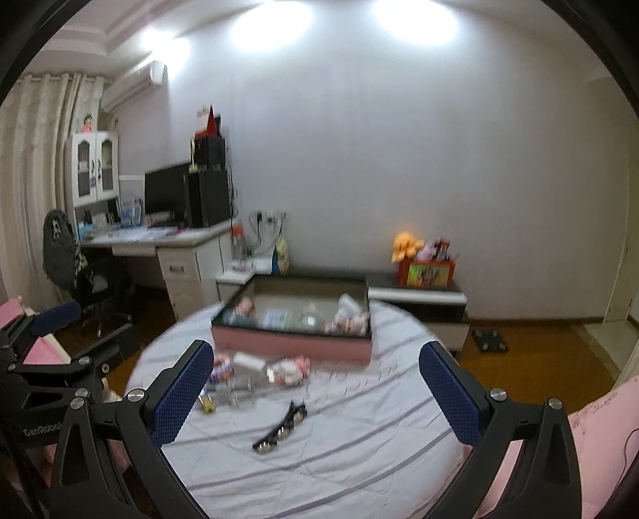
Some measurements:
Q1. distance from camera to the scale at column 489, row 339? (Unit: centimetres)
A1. 136.1 cm

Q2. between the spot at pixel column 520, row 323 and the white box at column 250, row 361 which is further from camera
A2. the spot at pixel column 520, row 323

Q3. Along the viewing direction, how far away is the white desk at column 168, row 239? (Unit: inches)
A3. 47.2 in

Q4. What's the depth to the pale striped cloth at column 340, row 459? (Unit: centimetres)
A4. 21.8 cm

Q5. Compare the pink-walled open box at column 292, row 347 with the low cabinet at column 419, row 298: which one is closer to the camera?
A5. the pink-walled open box

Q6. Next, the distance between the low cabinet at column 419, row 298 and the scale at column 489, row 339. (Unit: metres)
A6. 0.770 m

